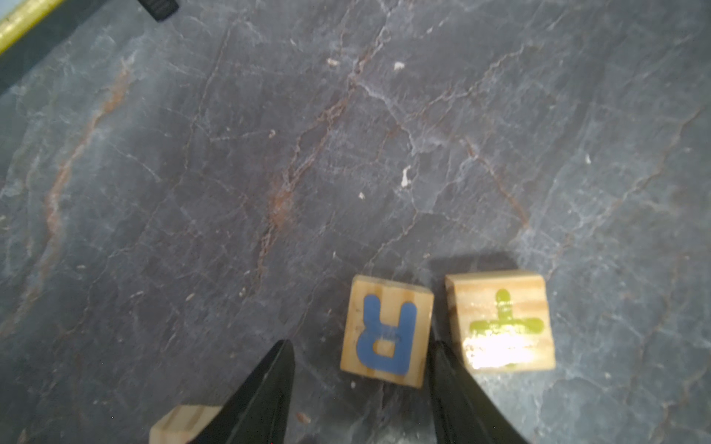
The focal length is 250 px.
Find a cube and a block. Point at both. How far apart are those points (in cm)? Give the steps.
Cube: pixel (186, 420), depth ≈ 9.6 cm
Block: pixel (386, 338), depth ≈ 8.6 cm
Difference across the image ≈ 8.3 cm
Depth difference = 9.6 - 8.6 = 1.0 cm
Distance = √(difference across the image² + depth difference²) = √(8.3² + 1.0²) = 8.4 cm
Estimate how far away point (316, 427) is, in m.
0.098
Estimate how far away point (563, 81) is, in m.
0.104
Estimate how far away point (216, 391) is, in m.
0.105
